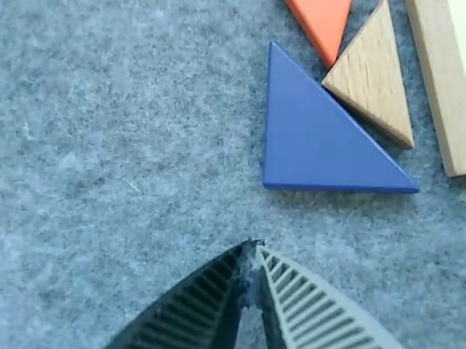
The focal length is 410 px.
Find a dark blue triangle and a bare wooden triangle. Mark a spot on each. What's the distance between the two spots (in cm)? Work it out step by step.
Dark blue triangle: at (318, 138), depth: about 12.0 cm
Bare wooden triangle: at (372, 75), depth: about 12.0 cm
Difference across the image: about 2.4 cm
Depth difference = 12.0 - 12.0 = 0.0 cm
Total distance = sqrt(difference across the image^2 + depth difference^2) = sqrt(2.4^2 + 0.0^2) = 2.4 cm
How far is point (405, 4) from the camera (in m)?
0.130
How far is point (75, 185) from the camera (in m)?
0.137
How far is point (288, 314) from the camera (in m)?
0.091
